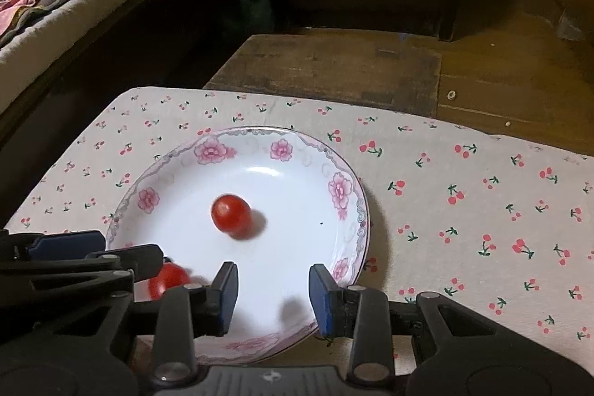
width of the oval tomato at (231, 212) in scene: 3 cm
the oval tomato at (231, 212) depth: 23 cm
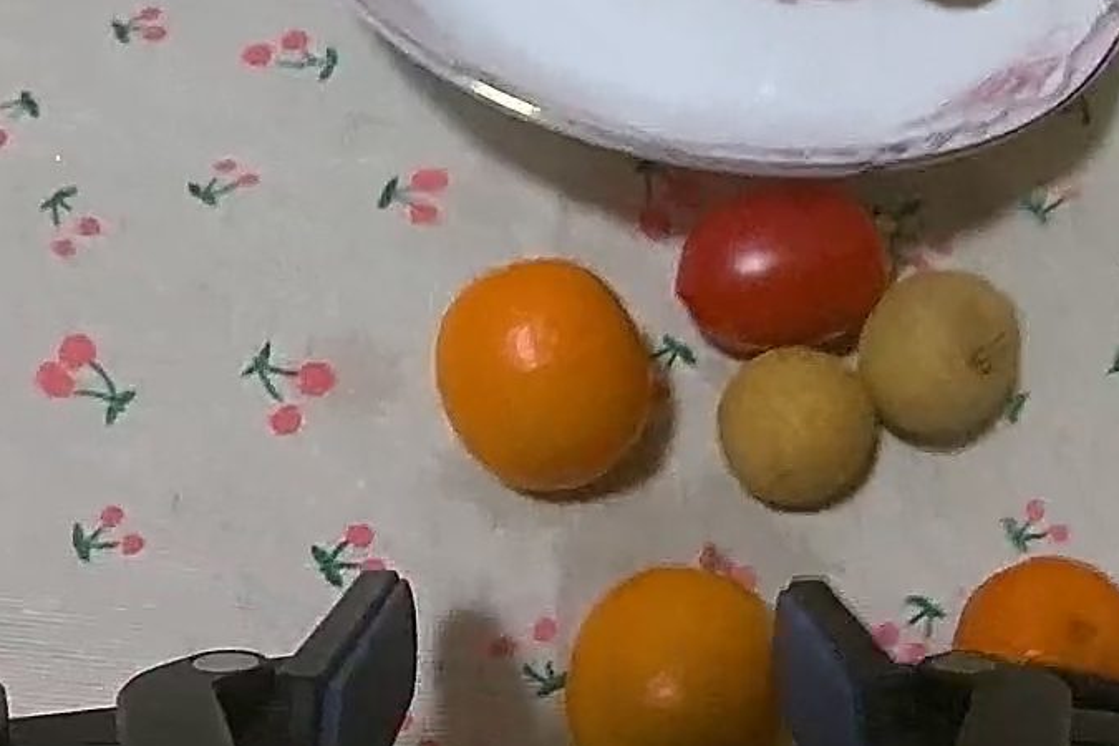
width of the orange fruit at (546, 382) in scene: 3 cm
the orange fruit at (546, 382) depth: 18 cm
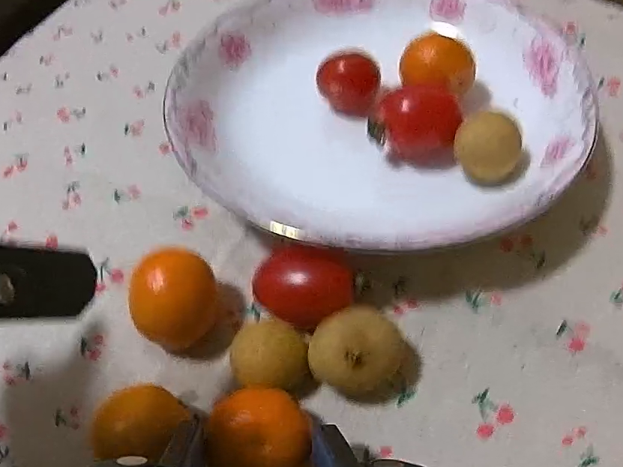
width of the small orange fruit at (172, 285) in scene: 3 cm
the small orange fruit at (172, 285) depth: 19 cm
